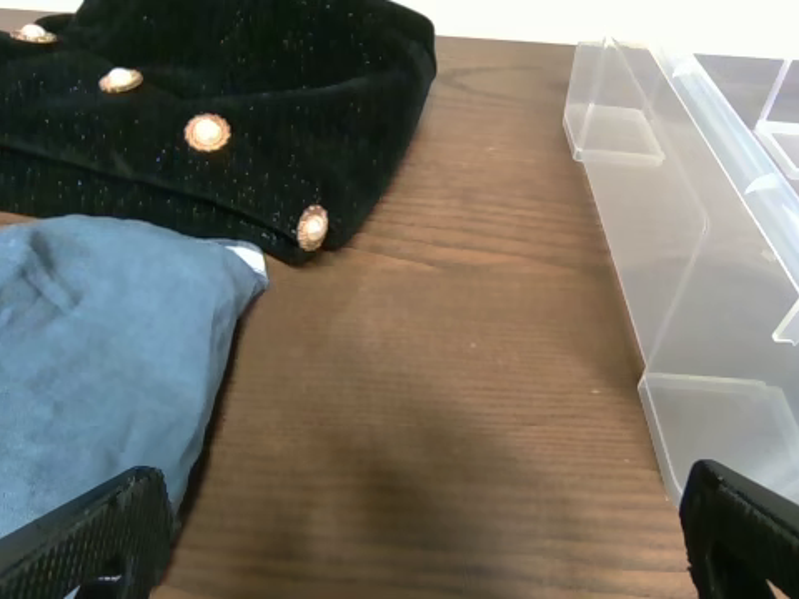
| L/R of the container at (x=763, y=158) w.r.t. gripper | right |
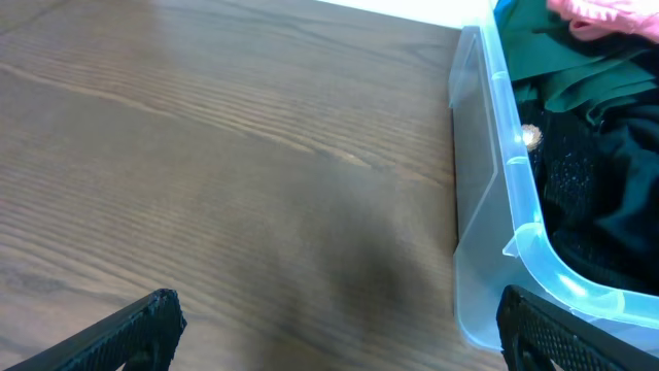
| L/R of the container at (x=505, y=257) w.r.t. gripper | right |
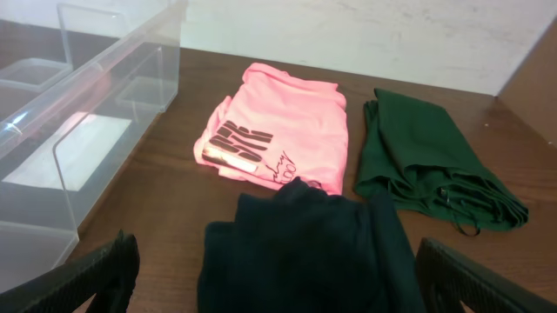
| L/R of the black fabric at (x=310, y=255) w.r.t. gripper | right |
